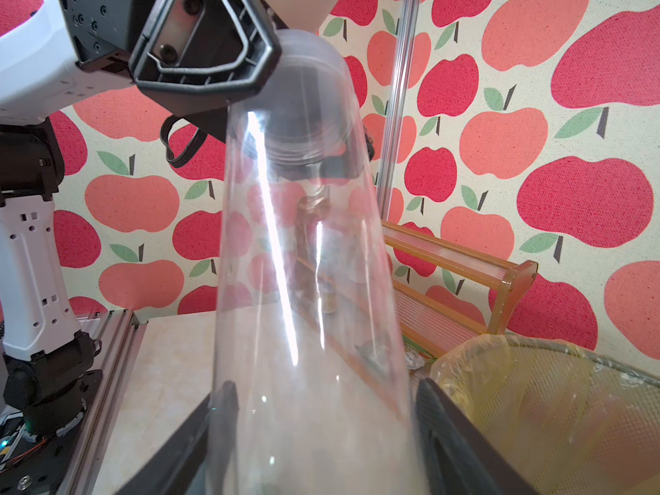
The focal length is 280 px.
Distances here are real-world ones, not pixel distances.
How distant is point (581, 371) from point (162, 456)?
1.221 feet

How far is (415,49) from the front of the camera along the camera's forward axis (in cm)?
79.9

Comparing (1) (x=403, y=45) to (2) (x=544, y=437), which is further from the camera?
(1) (x=403, y=45)

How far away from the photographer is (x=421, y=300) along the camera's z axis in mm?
602

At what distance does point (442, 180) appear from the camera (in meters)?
0.74

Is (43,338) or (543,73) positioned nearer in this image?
(43,338)

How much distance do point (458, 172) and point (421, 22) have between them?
430 mm

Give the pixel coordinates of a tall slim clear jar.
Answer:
(310,256)

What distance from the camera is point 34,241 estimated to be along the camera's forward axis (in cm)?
32.7

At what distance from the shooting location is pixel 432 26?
0.74 m

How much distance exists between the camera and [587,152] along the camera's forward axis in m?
0.48

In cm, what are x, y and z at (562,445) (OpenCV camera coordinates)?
(24.1, 19.2, 30.1)

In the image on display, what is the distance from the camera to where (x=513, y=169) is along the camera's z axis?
587mm

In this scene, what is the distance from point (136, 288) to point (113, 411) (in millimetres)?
323

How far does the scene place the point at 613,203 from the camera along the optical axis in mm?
456

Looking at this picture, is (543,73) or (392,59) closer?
(543,73)

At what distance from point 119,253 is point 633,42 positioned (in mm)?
1064

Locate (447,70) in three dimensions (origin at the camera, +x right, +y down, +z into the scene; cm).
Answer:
(30.5, -42.9, 71.4)
